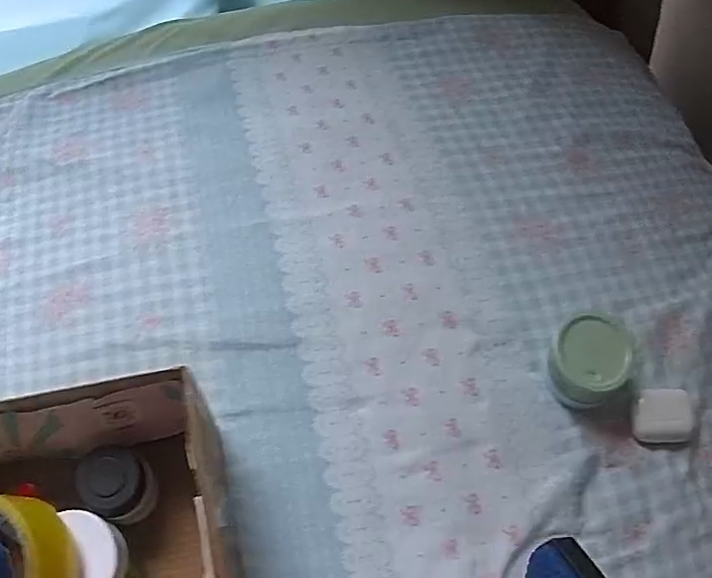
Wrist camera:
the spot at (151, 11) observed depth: 95.0 cm
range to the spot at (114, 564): 34.4 cm
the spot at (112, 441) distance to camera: 42.1 cm
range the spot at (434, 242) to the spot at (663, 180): 28.1 cm
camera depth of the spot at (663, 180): 59.6 cm
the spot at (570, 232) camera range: 55.2 cm
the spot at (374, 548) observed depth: 41.1 cm
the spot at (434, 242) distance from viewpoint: 54.5 cm
